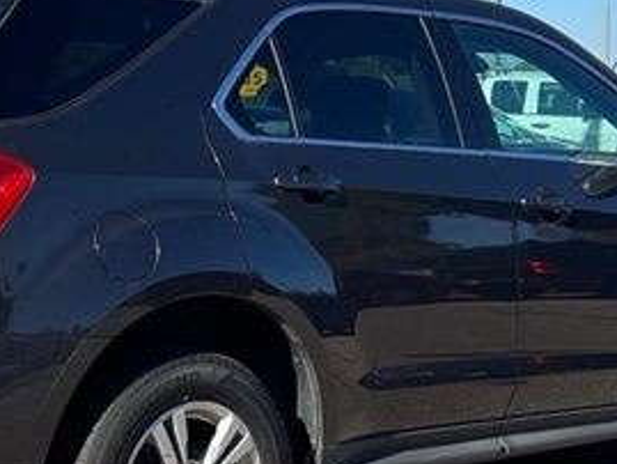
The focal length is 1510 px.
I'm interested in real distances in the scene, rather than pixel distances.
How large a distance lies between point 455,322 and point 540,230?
518mm

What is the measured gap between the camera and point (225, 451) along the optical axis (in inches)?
169

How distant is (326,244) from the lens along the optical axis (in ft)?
14.7

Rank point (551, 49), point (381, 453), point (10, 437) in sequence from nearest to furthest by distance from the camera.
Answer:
point (10, 437) → point (381, 453) → point (551, 49)

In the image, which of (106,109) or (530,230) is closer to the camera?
(106,109)

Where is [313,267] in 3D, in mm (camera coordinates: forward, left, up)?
(4412, -13, -104)

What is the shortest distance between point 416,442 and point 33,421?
1.44 metres

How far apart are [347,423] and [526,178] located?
1.13 meters

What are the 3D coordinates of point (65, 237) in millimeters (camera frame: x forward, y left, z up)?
(3887, 631, -14)

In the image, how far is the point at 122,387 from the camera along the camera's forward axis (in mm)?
4081

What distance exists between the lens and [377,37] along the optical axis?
496cm

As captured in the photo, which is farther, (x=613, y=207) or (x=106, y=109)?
(x=613, y=207)

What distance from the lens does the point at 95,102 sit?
13.5 feet

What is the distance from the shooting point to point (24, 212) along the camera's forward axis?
3826 millimetres

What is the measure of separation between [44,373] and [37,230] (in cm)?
37

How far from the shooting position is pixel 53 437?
398 cm

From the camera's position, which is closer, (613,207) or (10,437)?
(10,437)

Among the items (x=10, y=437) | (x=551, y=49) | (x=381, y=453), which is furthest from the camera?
(x=551, y=49)

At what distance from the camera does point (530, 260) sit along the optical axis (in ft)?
16.6

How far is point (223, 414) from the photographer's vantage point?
14.1 feet

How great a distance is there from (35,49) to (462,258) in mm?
1551

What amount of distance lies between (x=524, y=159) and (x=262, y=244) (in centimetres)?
127

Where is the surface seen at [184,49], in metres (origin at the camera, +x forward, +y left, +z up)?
(4.38, 0.36, 0.53)
